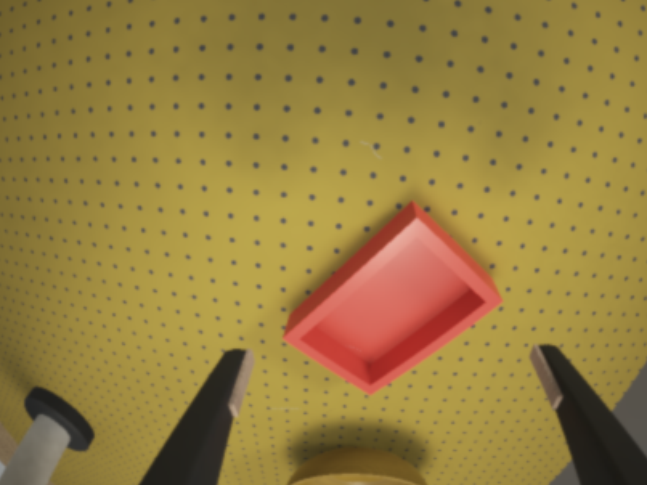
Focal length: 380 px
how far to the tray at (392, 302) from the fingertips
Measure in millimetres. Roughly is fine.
92 millimetres
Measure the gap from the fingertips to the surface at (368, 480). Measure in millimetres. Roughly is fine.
257 millimetres
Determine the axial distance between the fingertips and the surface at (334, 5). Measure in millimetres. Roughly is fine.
85 millimetres
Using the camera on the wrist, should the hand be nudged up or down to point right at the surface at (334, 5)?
Up
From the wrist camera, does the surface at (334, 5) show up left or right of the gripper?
Left
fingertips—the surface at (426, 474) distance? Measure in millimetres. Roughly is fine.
259 millimetres
